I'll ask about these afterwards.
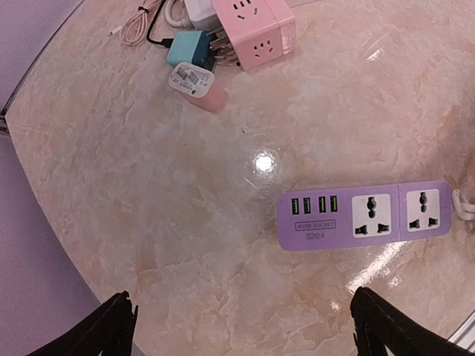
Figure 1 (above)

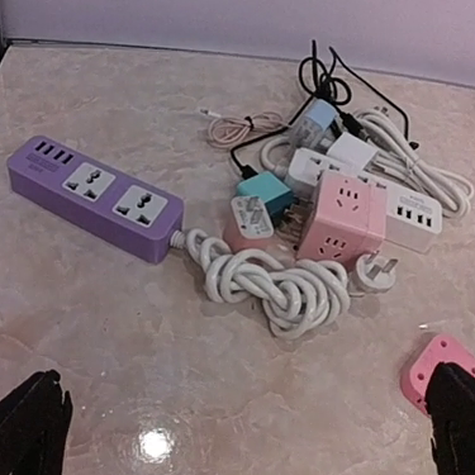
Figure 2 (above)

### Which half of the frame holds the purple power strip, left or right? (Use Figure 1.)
Right

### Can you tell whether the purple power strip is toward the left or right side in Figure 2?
Left

